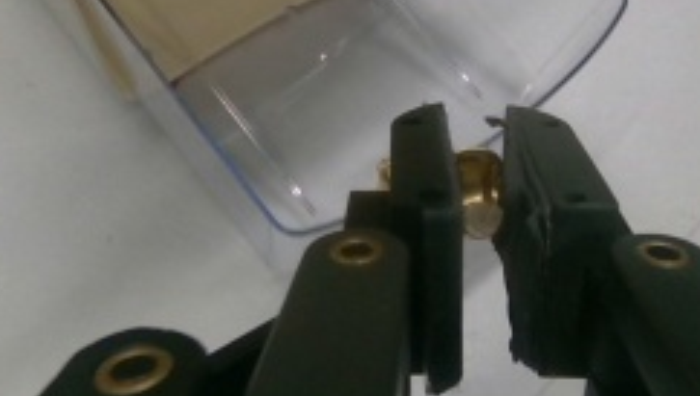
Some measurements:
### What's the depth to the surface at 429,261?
8.6 centimetres

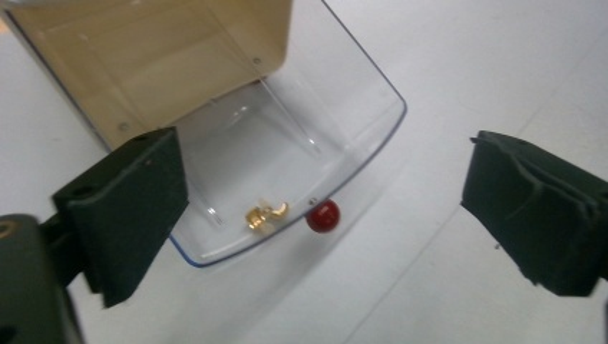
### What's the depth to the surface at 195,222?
17.2 centimetres

